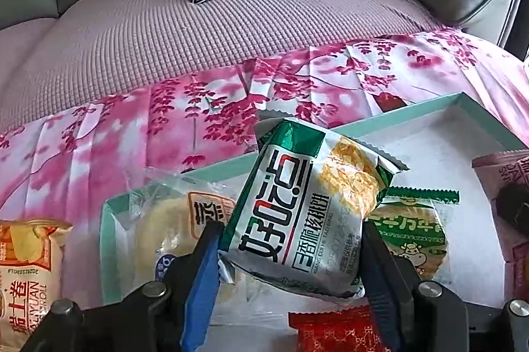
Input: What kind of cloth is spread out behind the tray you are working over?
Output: It is a pink and white cloth with a floral pattern.
Input: What's the green-and-white walnut cake packet at (316, 206)'s width (centimetres)? Return JSON.
Output: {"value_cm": 4.6}
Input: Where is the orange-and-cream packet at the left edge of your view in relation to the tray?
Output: To the left of the tray
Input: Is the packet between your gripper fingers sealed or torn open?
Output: It looks sealed.
Input: between the item at (414, 232) and the item at (181, 232) which is further from camera
Return JSON.
Output: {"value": "item at (414, 232)"}
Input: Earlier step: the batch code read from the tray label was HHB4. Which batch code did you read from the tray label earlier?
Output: HHB4
